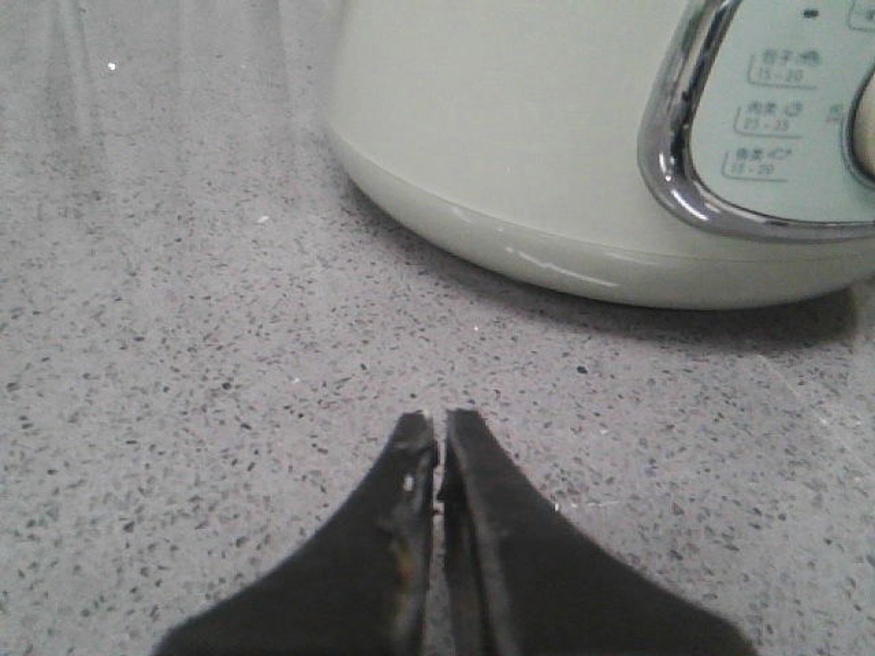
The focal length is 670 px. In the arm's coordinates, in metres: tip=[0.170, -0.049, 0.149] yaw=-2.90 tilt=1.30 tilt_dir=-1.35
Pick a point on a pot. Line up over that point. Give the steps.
Pot: pixel (547, 137)
Where the gripper would land: (411, 621)
Gap right in the image ≈ 0.028 m
Gap up in the image ≈ 0.100 m
Image right, in the arm's axes = (cos(yaw), sin(yaw)) = (cos(-2.90), sin(-2.90)) = (-0.971, -0.239)
Image up, in the arm's axes = (-sin(yaw), cos(yaw)) = (0.239, -0.971)
Move = gap right × image right + gap up × image up = 0.028 × (-0.971, -0.239) + 0.100 × (0.239, -0.971) = (-0.003, -0.104) m
Target = tip + move = (0.170, -0.049) + (-0.003, -0.104) = (0.167, -0.153) m
Length of the move = √((-0.003)² + (-0.104)²) = 0.104 m
Lined up to begin with (within 0.02 m)? 0.104 ≥ 0.02, so no
